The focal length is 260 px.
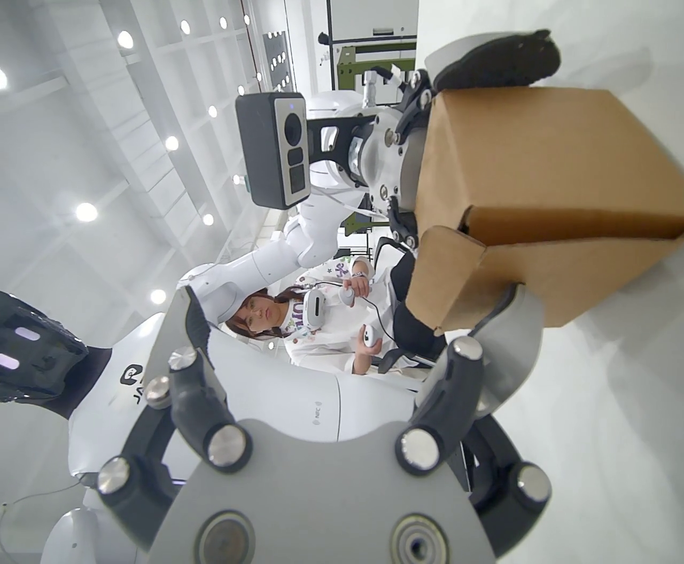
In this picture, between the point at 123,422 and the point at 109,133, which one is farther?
the point at 109,133

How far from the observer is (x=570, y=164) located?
0.284ft

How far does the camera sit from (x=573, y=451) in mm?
135

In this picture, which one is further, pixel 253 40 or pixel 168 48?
pixel 253 40

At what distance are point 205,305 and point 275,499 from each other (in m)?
0.58

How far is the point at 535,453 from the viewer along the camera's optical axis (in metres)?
0.17

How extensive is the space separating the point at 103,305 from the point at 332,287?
428.8 cm

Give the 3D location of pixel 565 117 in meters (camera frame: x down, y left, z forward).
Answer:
(-0.062, -0.093, 0.099)

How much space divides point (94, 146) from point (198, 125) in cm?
184.6

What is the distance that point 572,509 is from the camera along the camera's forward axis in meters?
0.13

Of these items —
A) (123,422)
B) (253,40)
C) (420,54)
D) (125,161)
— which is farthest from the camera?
(253,40)

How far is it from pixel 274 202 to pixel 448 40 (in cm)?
30.4

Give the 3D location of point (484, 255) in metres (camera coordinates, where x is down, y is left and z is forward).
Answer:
(-0.004, -0.050, 0.088)

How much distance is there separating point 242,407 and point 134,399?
153 mm

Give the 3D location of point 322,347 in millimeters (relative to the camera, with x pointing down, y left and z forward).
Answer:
(309, 65, 989)

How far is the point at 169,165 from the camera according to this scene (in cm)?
467.5

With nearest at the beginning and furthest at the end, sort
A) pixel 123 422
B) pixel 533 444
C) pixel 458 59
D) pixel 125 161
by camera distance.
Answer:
pixel 458 59, pixel 533 444, pixel 123 422, pixel 125 161

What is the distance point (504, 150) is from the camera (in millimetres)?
94

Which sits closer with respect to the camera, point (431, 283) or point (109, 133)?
point (431, 283)

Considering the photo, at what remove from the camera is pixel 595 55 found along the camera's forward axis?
11.0 cm

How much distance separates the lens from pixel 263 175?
0.18 m

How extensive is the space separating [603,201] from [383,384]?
1.647 feet

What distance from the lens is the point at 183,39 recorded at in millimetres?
4317
